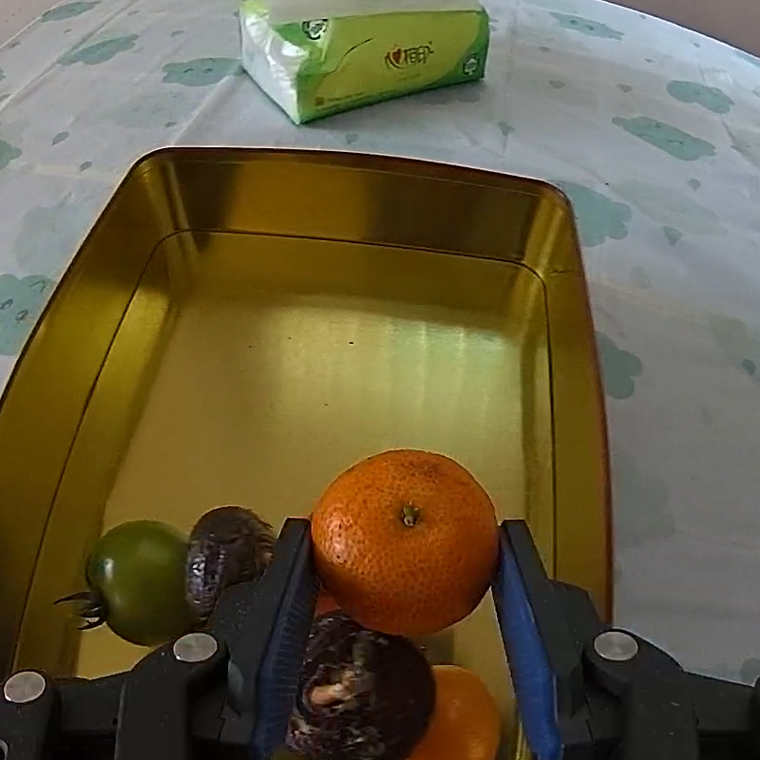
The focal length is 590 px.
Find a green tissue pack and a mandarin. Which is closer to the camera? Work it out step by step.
Green tissue pack: at (363, 49), depth ≈ 28.3 cm
Mandarin: at (403, 541), depth ≈ 10.2 cm
Comparison: 10.2 < 28.3
Closer to the camera: mandarin
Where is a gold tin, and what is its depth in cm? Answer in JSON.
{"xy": [316, 217], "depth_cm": 23.9}
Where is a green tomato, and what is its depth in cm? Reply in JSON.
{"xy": [141, 582], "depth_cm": 14.1}
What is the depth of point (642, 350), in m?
0.237
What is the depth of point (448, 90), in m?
0.336
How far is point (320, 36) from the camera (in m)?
0.277
